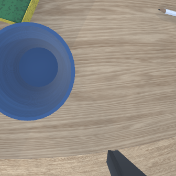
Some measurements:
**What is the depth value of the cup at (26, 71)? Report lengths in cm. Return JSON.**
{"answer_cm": 19.4}

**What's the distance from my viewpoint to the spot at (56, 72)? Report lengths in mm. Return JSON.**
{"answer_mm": 201}

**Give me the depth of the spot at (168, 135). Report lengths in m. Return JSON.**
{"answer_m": 0.254}

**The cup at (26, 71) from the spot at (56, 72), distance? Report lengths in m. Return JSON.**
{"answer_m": 0.039}

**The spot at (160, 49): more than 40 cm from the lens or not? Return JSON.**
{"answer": false}

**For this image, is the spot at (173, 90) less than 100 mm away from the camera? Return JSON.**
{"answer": false}

